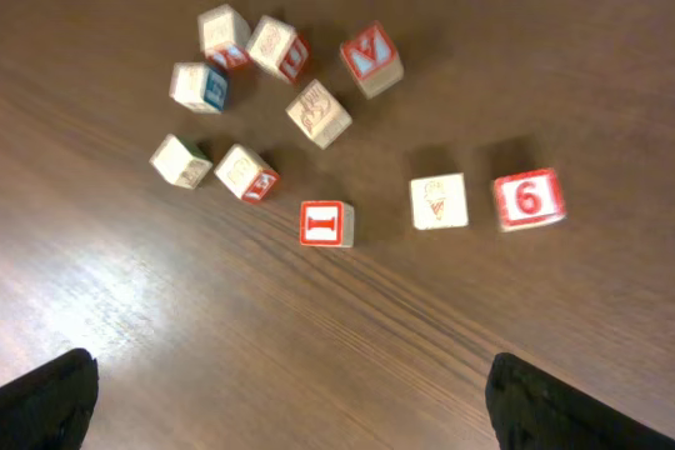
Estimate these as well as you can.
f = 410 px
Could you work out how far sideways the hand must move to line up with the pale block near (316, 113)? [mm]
right 17 millimetres
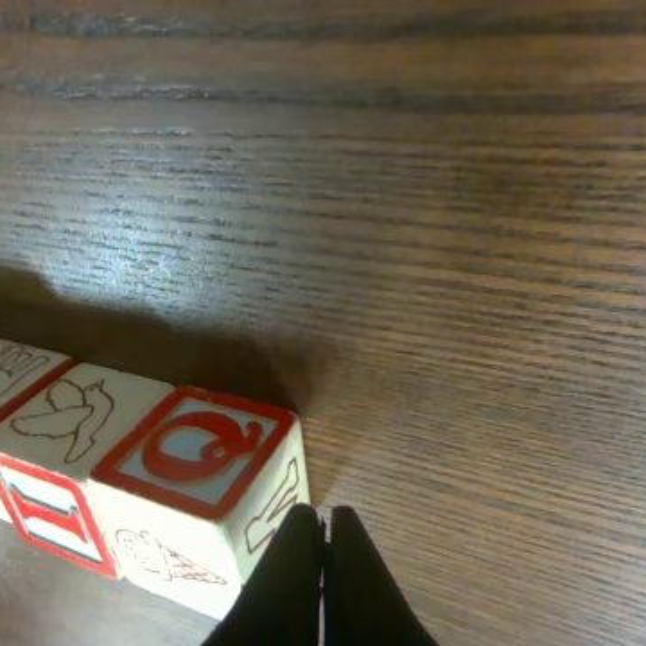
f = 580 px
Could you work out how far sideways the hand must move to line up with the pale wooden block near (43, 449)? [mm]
left 53 millimetres
